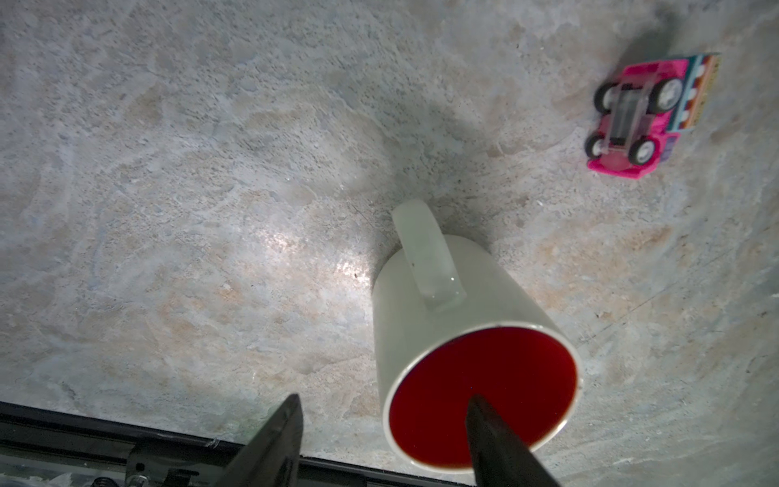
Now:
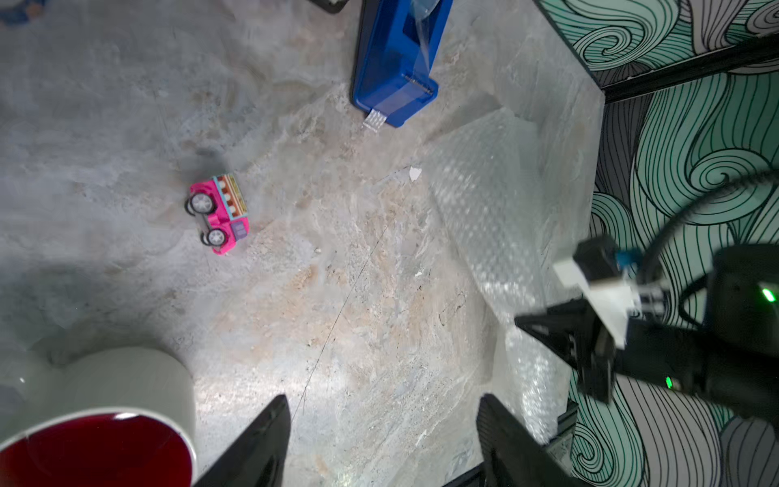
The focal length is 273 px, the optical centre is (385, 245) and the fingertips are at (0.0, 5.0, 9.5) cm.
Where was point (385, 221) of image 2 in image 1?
out of view
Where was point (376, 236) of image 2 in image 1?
[772, 219]
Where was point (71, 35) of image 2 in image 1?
out of view
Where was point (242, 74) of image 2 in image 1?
out of view
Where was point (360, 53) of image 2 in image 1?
out of view
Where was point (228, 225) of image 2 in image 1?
[666, 139]
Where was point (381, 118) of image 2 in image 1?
out of view
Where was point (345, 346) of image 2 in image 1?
[628, 336]
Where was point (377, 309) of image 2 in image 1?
[692, 314]
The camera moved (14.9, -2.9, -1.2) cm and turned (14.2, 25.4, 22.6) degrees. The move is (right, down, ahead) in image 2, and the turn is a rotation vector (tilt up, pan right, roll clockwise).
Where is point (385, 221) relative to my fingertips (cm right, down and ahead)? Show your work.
Same point in image 1: out of view, so can't triangulate
Depth ≈ 29.5 cm
Right of the camera ≈ 0.0 cm
Down from the camera ≈ -2.4 cm
From the fingertips = (right, down, depth) − fingertips = (0.0, -2.4, 29.5) − (0.0, 5.0, 9.5) = (0.0, -7.4, 20.0) cm
Between the fingers? no
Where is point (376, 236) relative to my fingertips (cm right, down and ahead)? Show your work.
Same point in image 1: (772, 219)
Lens distortion: small
Without the rotation = (772, 219) rotated by (-14.2, -25.4, -22.6) degrees = (521, 207)
Shift in x = 521 − 376 = 145 px
Pixels from centre = 521 − 385 = 136 px
Depth = (focal length × move right − pixels from centre × move ahead) ÷ shift = (273 × 14.9 − 136 × (-1.2)) ÷ 145 = (4067.7 − (-163.2)) ÷ 145 = 4230.9 ÷ 145 = 29.2 cm
Right of the camera = (x − centre x) × depth ÷ focal length = (376 − 385) × 29.2 ÷ 273 = -1.0 cm
Down from the camera = (y − centre y) × depth ÷ focal length = (236 − 245) × 29.2 ÷ 273 = -1.0 cm
From the fingertips = (right, down, depth) − fingertips = (-1.0, -1.0, 29.2) − (0.0, 5.0, 9.5) = (-1.0, -6.0, 19.7) cm
Between the fingers? no
